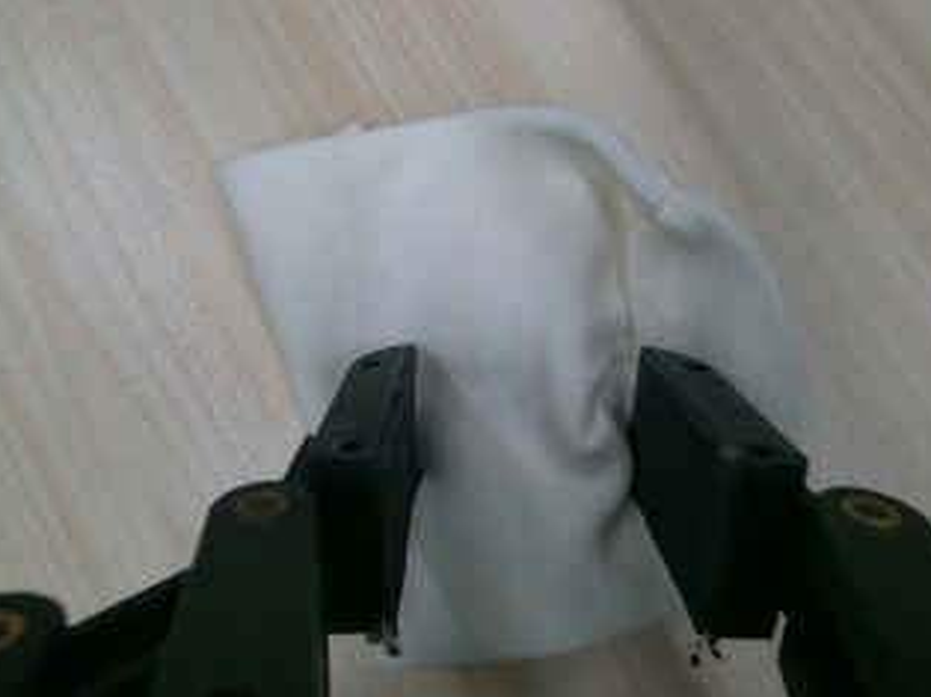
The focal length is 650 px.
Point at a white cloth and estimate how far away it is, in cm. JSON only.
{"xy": [481, 235], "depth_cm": 11.2}
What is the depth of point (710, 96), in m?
0.116
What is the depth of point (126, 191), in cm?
11.7
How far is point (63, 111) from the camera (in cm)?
11.7
